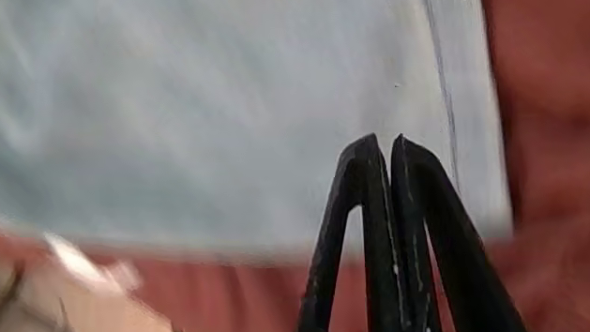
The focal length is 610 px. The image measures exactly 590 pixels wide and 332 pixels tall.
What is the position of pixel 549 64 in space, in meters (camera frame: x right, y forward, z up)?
(0.067, 0.155, 0.027)

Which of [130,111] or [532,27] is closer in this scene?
[532,27]

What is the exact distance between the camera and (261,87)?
7.92 inches

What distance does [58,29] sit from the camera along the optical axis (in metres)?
0.223

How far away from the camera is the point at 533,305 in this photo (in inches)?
7.15

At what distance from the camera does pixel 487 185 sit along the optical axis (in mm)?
177

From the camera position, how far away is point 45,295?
1516mm

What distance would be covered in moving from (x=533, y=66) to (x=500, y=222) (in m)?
0.050

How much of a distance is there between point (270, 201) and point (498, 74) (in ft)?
0.313

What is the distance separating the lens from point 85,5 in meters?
0.214

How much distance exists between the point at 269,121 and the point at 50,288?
1.442 m

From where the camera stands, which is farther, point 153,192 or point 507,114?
point 153,192

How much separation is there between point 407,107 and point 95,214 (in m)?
0.146

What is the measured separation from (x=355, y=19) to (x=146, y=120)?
9.4cm

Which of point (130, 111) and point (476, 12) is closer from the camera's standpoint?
point (476, 12)

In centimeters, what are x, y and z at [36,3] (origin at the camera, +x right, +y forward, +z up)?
(-9.2, 22.2, 5.8)

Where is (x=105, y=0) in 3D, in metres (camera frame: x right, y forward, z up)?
(-0.064, 0.209, 0.056)

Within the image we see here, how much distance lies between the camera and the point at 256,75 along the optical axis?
0.200 metres

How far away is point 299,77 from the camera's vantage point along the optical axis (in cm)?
19.3

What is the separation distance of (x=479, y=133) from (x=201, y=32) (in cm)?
9.5

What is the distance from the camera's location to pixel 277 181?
21.6 cm
